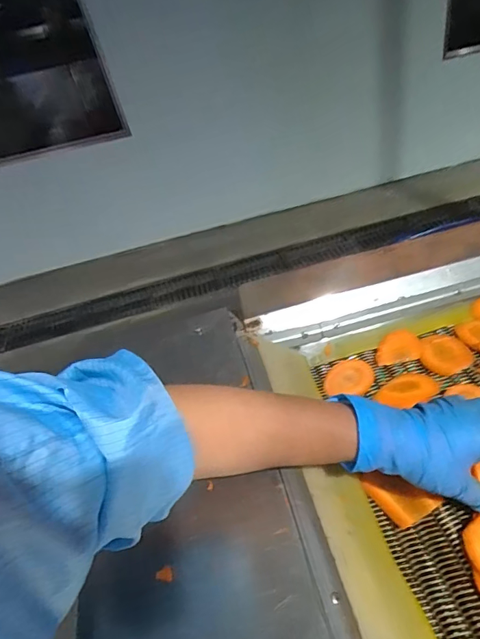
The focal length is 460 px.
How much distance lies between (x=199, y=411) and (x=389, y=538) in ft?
0.675

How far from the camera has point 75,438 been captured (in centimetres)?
26.4

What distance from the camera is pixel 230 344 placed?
1.788 ft

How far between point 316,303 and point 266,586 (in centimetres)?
34.4

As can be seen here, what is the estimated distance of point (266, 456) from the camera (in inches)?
13.80

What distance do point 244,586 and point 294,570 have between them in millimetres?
40

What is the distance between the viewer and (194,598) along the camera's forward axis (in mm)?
332

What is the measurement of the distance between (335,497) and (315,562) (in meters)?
0.068

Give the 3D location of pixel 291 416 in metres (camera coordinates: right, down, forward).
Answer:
(0.040, 0.076, 0.346)

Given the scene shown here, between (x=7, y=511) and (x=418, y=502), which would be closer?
(x=7, y=511)

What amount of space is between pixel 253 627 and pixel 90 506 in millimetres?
158

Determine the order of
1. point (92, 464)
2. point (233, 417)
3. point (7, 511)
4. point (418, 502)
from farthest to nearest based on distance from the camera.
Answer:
point (418, 502), point (233, 417), point (92, 464), point (7, 511)

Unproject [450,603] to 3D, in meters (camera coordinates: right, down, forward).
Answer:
(0.170, 0.230, 0.333)

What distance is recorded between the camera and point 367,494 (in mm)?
407

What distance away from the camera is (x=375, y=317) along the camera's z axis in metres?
0.569

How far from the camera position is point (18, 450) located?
0.752 feet

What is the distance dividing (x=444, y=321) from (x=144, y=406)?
417 mm

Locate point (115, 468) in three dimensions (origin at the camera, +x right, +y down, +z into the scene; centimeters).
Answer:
(-6.9, 8.5, 25.8)

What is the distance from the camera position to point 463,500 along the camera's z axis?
35.0cm

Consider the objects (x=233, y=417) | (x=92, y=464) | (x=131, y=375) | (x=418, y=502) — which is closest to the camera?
(x=92, y=464)

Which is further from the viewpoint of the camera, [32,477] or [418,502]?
[418,502]

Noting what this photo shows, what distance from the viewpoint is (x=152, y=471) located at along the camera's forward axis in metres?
0.281

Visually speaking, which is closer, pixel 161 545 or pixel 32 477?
pixel 32 477
